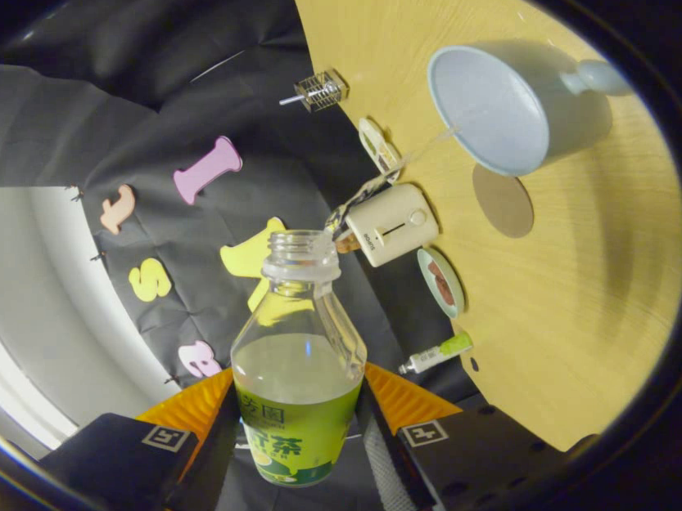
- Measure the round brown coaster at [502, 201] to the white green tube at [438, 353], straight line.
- 46.1 centimeters
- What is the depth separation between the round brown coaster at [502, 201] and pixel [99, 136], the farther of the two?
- 31.7 centimeters
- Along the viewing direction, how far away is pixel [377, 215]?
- 47.9 centimeters
